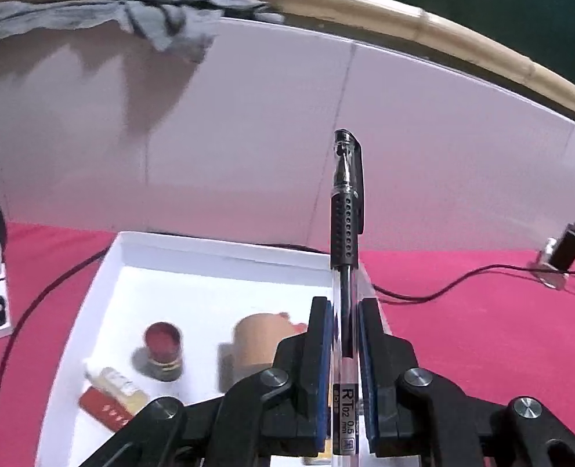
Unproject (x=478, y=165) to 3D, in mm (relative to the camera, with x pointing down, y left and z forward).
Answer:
(-92, -253, 421)

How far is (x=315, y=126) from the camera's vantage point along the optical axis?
362 mm

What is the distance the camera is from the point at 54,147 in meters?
0.32

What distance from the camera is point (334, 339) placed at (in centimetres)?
11.0

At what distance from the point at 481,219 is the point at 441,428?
492mm

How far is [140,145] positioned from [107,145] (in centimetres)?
3.7

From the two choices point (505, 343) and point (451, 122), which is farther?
point (451, 122)

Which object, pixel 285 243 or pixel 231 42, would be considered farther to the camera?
pixel 285 243

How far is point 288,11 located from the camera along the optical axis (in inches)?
12.56

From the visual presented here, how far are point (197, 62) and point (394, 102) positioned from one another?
211mm

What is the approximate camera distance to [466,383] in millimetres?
293

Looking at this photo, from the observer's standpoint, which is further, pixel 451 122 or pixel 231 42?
pixel 451 122

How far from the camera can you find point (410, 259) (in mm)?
459

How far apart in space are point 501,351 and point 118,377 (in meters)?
0.38

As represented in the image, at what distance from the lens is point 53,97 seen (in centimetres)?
29.0

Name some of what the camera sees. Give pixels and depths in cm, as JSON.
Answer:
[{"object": "white backboard", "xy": [462, 147], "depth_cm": 40.2}, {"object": "grey cloth", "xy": [132, 14], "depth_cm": 26.2}]

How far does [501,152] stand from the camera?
0.42m

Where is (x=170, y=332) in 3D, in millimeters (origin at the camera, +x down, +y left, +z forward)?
(73, 89, 249)
